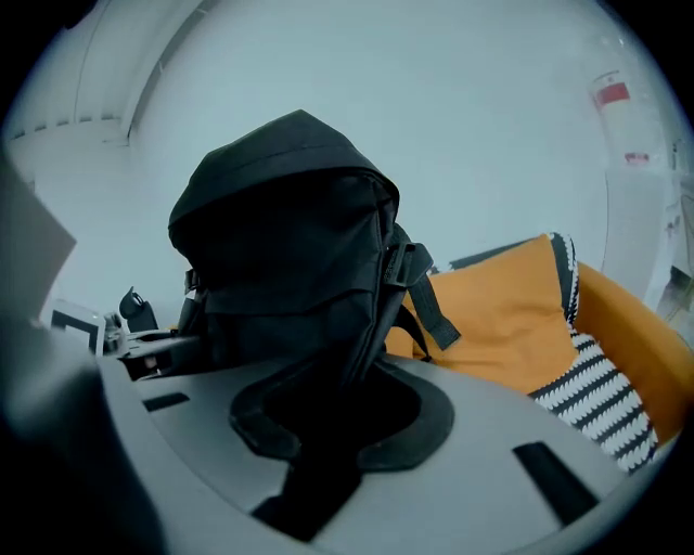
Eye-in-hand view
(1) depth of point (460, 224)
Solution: 41.9 cm.
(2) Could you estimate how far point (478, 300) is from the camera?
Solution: 31.3 cm.
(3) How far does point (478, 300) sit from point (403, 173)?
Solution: 38.6 cm.
